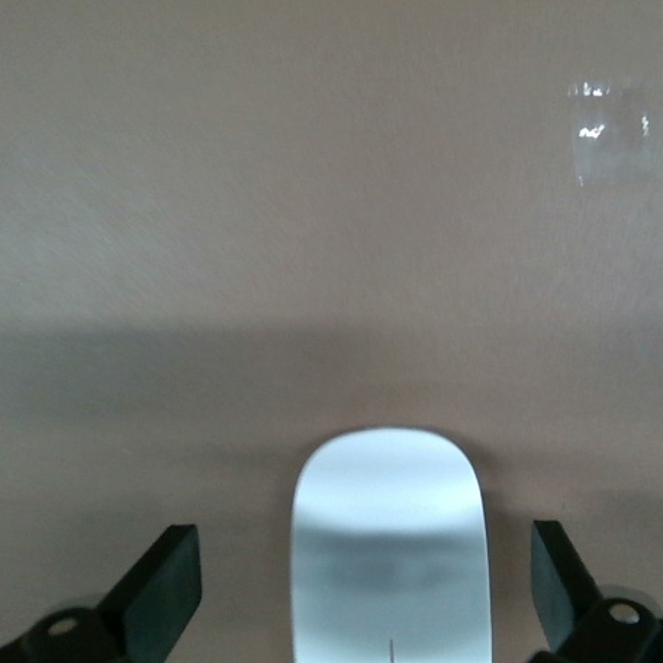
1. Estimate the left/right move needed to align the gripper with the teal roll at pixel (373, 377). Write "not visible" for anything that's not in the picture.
not visible
